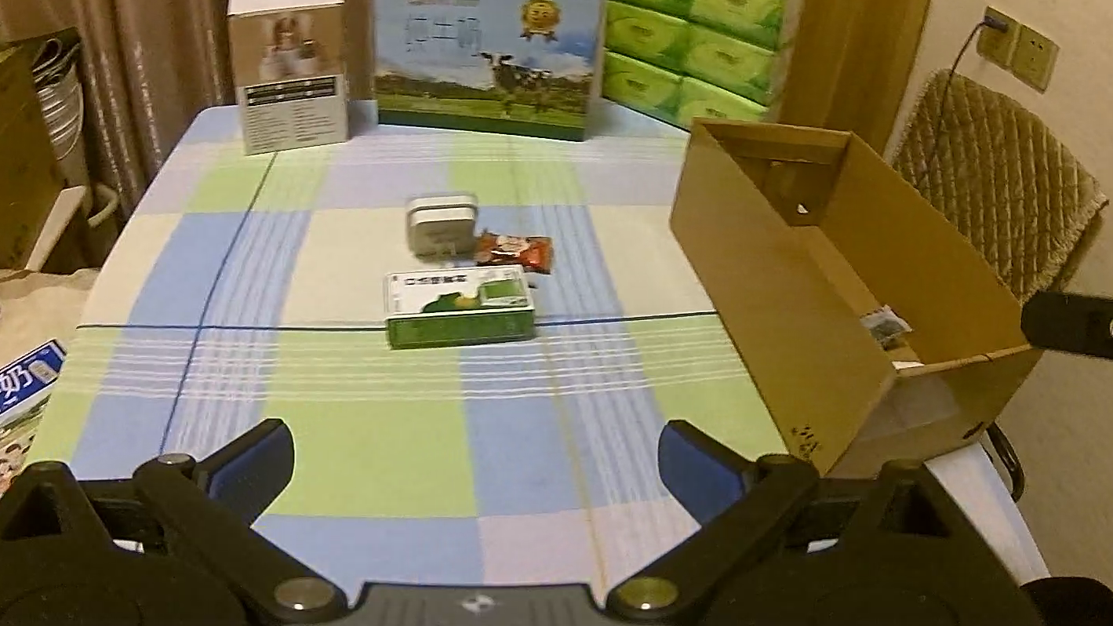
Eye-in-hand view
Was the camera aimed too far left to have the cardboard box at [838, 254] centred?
yes
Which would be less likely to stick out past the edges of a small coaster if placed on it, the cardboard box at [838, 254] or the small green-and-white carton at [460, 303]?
the small green-and-white carton
